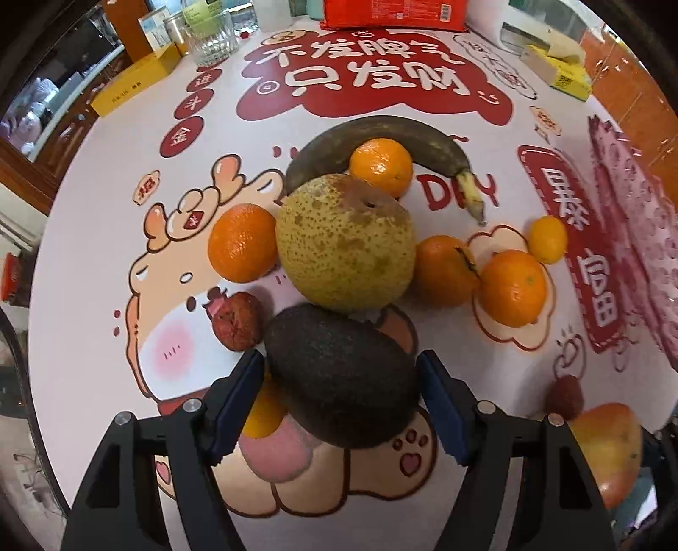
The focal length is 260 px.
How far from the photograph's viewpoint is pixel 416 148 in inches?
6.09

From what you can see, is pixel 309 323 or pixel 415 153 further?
pixel 415 153

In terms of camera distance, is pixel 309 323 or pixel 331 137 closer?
pixel 309 323

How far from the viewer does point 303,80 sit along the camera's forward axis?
0.708 feet

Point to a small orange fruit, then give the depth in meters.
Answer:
[263,411], 0.117 meters

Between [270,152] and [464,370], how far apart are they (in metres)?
0.210

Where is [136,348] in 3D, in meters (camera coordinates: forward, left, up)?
(0.148, 0.150, -0.045)

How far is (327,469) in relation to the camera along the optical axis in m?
0.126

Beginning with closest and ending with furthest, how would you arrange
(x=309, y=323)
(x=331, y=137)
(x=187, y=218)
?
(x=309, y=323) → (x=331, y=137) → (x=187, y=218)

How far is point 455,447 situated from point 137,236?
254mm

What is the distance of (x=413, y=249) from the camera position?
0.114 m

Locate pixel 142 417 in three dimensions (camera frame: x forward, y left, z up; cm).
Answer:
(13.5, 14.5, -9.6)

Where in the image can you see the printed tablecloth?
[106,237]

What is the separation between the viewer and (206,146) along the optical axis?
19.4 cm

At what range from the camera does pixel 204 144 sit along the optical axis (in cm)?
19.6

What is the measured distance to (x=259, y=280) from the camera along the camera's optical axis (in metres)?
0.157

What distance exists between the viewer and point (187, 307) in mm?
155

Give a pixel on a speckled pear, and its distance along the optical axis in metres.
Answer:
(345,242), 0.099 metres

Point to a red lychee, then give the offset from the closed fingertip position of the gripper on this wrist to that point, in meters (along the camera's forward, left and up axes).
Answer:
[237,320], offset (-0.005, 0.050, 0.018)

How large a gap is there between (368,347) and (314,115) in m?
0.206

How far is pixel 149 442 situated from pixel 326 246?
0.096 m

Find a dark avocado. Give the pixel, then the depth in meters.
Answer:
(343, 373), 0.092 meters
